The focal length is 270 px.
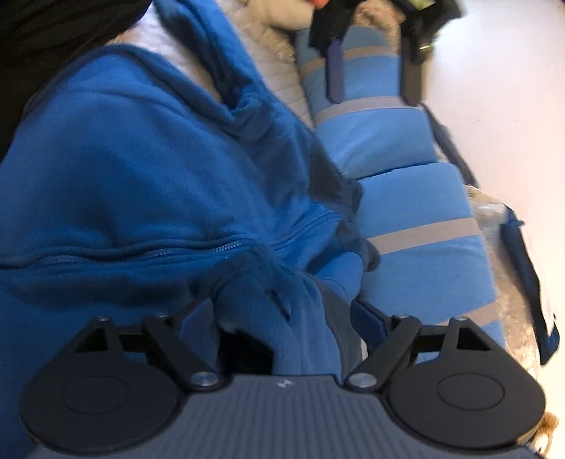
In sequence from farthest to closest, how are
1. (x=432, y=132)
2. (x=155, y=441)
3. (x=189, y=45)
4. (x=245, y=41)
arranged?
(x=432, y=132) → (x=245, y=41) → (x=189, y=45) → (x=155, y=441)

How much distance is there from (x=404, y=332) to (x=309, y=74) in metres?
0.905

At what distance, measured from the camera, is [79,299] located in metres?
0.160

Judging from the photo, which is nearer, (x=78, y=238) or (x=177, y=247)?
(x=78, y=238)

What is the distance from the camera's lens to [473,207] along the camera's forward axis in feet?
2.095

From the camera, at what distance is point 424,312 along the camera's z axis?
51.2cm

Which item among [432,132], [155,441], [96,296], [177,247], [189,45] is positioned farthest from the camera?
[432,132]

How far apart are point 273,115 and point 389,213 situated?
38.5 cm

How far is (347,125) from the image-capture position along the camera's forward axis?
70.1cm

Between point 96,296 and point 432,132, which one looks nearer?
point 96,296

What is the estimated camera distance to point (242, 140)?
346mm

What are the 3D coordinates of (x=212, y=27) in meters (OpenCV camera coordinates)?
(-0.106, -0.311, 0.319)

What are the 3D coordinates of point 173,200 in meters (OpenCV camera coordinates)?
(-0.106, -0.029, 0.249)

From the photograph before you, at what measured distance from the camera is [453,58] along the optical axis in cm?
91.5

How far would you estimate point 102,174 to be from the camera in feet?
0.670

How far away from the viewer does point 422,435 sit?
0.036 m

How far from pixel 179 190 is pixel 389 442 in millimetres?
264

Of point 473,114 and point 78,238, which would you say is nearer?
point 78,238

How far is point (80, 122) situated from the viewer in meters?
0.195

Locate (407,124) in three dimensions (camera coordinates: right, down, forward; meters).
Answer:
(0.349, -0.298, 0.664)

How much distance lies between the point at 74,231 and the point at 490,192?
1061 millimetres

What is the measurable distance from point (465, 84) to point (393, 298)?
1036 millimetres

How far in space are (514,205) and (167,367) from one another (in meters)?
1.018
